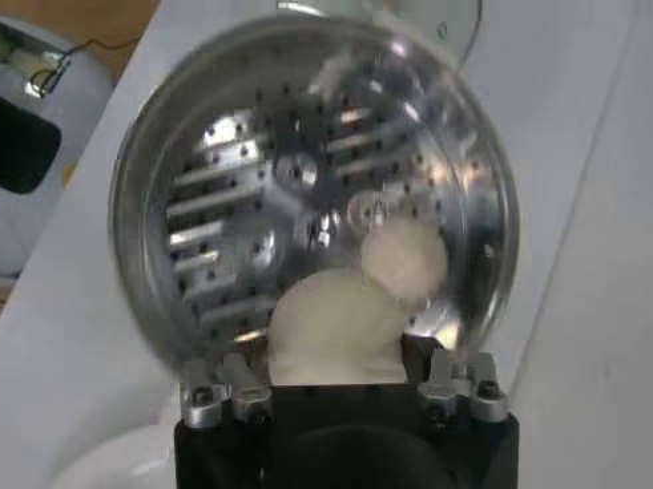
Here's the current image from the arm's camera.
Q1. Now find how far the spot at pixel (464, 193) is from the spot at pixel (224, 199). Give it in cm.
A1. 20.3cm

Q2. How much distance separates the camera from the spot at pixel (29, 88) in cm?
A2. 102.6cm

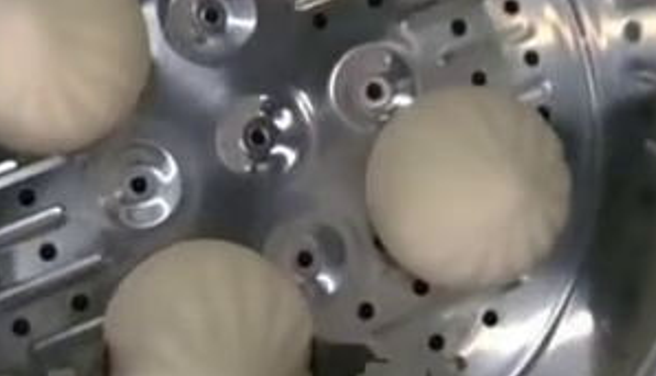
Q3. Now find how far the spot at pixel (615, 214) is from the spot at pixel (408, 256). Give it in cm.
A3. 7.7cm

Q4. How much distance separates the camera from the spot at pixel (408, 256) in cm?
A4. 26.5cm

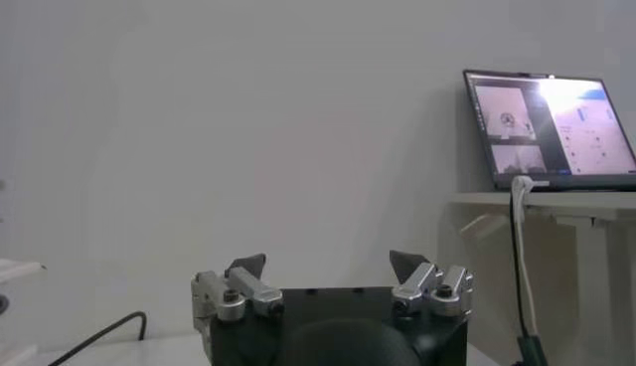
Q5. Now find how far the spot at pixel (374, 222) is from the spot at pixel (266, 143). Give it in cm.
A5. 25.2cm

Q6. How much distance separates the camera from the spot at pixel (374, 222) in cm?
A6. 63.5cm

